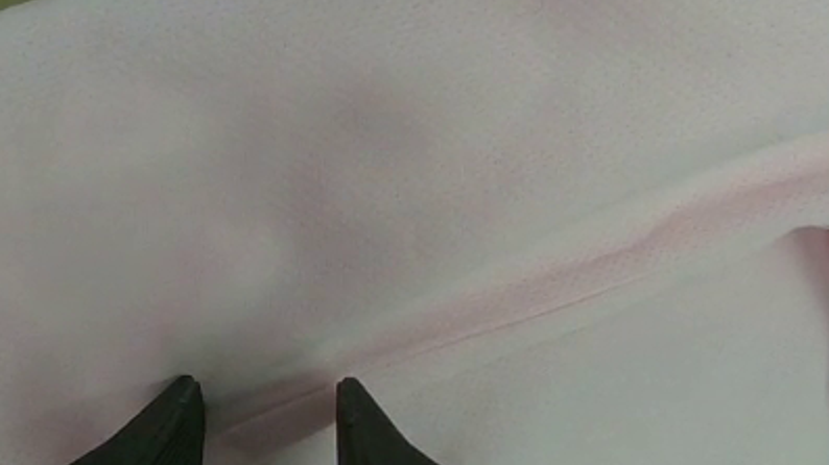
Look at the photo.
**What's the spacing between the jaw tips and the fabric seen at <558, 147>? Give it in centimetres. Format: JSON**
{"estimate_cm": 7.2}

